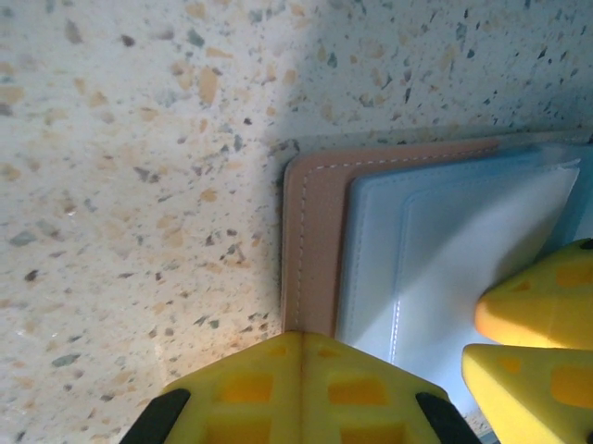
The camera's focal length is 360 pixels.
Query: Camera-to-spot at pixel (493, 326) range? In m, please.
Result: 0.114m.
Query: From where the camera stands, is the spot at pixel (8, 296) or the spot at pixel (444, 347) closer?
Result: The spot at pixel (8, 296).
Query: From the camera, how far is the spot at pixel (453, 103)? In m, please.
Result: 0.086m.
Query: Which object has the greater depth, the spot at pixel (409, 227) or the spot at pixel (577, 163)?
Result: The spot at pixel (577, 163).
Query: Give me the range from the camera to the spot at pixel (533, 328). In m, please.
Result: 0.107m.
Query: Tell me the distance between the spot at pixel (409, 227) and the spot at pixel (8, 296). In m, please.
Result: 0.083m.
